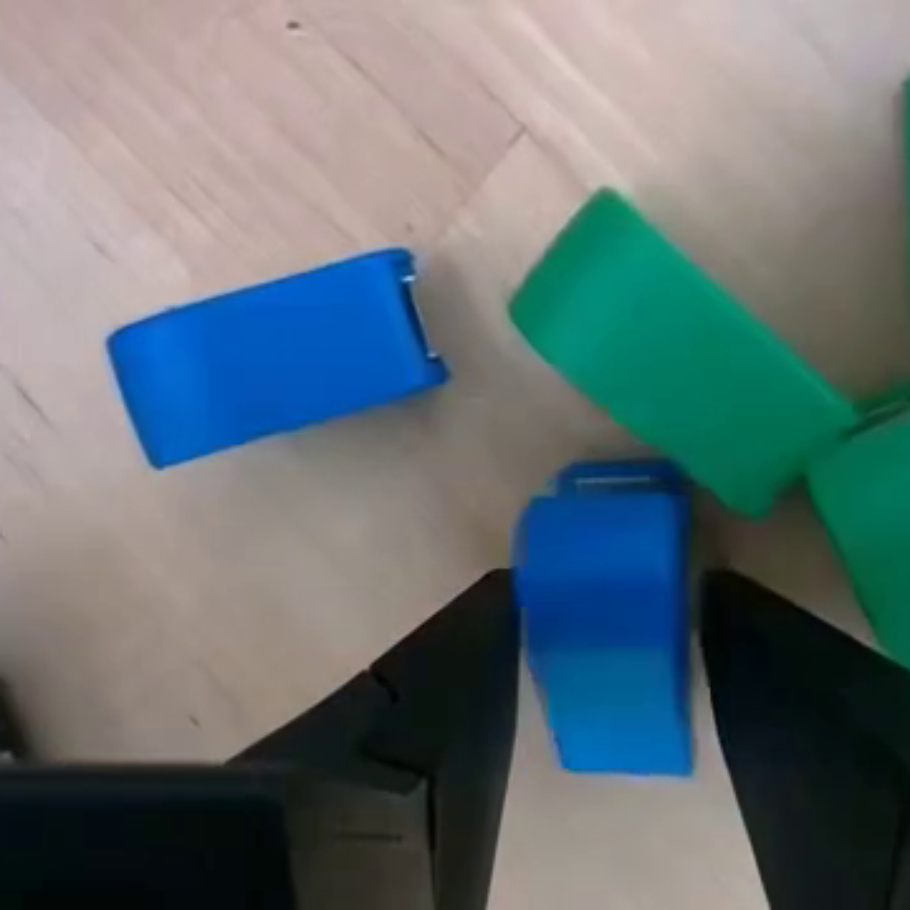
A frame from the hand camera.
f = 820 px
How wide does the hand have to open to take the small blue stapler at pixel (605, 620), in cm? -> 1.9
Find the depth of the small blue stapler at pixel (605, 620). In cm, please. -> 9.0
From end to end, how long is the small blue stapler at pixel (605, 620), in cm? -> 3.7
